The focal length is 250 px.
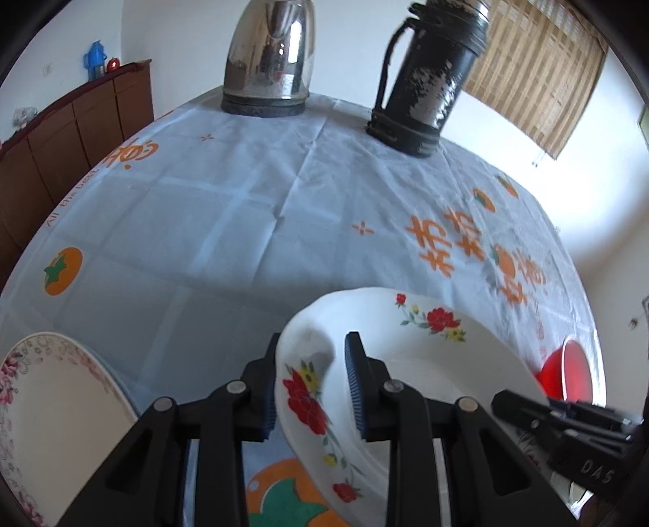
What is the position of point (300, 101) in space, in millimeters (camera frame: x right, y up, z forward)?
(-30, 310, 356)

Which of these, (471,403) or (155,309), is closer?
(471,403)

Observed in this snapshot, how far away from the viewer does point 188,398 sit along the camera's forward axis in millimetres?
122

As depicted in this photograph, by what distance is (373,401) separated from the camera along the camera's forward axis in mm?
74

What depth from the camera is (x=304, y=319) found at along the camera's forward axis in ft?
0.395

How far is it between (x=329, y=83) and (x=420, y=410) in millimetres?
1749

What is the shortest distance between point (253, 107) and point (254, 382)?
405 mm

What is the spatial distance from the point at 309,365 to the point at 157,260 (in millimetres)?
144

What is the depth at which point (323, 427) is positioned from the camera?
0.095 meters

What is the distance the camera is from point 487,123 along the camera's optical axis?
114.4 cm

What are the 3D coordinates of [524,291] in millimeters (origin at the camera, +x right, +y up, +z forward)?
(274, -18, 243)

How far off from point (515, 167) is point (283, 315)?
208.9 centimetres

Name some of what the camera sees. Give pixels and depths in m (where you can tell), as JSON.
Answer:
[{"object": "kettle", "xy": [269, 53]}, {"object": "black flask", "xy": [426, 81], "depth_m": 0.253}, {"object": "tablecloth", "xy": [226, 195], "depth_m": 0.219}, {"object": "cabinet", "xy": [72, 138]}]

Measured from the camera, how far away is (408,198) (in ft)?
0.911

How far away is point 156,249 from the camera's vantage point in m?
0.171

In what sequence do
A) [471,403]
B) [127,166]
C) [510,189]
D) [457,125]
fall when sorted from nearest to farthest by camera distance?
[471,403] → [127,166] → [510,189] → [457,125]

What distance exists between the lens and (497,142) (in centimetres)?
121.7

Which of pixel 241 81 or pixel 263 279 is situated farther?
pixel 241 81
